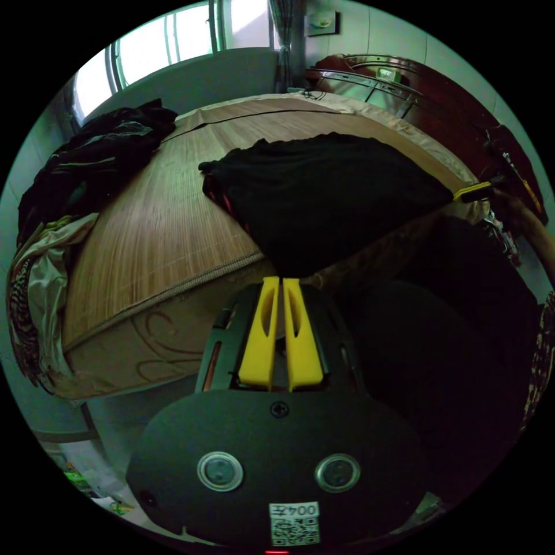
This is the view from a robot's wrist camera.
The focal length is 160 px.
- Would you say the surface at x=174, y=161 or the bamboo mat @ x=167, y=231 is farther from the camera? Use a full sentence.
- Of the two, the surface at x=174, y=161 and the bamboo mat @ x=167, y=231, the farther is the surface at x=174, y=161.
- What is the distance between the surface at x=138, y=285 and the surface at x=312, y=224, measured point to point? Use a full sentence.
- distance from the surface at x=138, y=285 to the surface at x=312, y=224 is roughly 28 centimeters
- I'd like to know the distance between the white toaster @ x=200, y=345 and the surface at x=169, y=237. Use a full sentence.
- I'd need a view that shows the white toaster, and this one doesn't.
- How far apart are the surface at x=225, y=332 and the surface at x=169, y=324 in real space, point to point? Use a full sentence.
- A straight line from the surface at x=225, y=332 to the surface at x=169, y=324 would be 19 centimeters long.
